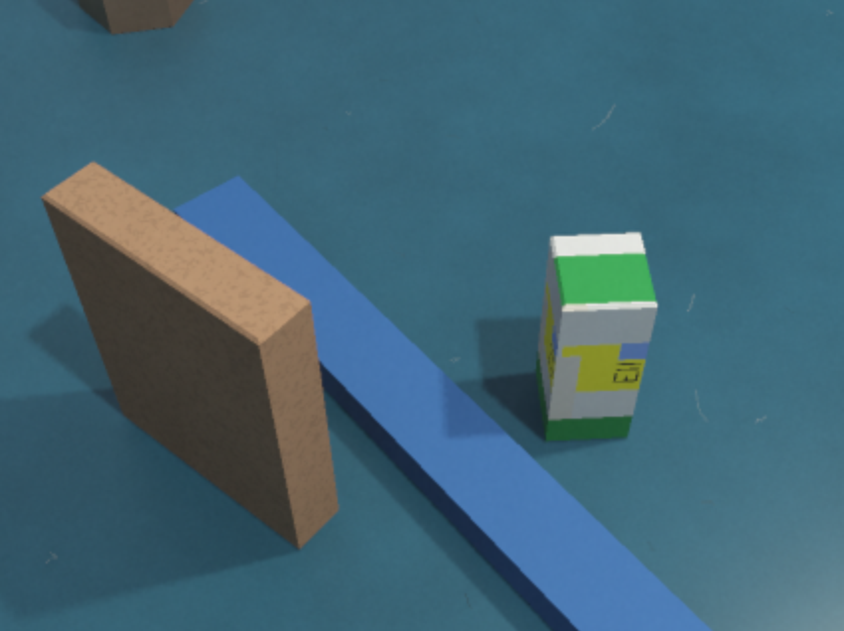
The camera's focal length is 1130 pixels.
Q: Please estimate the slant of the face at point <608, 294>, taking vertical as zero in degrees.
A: 89 deg
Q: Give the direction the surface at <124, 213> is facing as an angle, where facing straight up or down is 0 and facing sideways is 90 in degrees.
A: 0 deg
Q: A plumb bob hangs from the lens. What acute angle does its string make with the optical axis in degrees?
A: 40 deg
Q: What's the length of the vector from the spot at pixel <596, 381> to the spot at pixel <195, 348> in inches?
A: 4.0 inches
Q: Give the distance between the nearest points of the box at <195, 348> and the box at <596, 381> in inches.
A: 2.3 inches
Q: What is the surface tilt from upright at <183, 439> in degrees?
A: 0 deg
